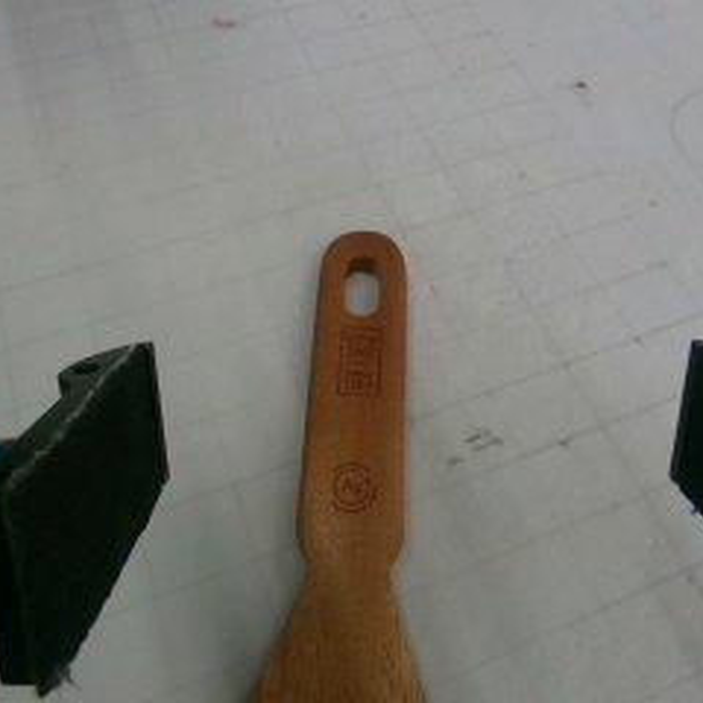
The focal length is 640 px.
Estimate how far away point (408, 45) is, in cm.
24.0
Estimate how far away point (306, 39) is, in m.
0.241
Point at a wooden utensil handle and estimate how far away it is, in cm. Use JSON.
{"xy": [352, 429], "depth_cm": 15.5}
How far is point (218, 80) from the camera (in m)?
0.228
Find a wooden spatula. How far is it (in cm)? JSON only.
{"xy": [341, 660], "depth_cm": 13.2}
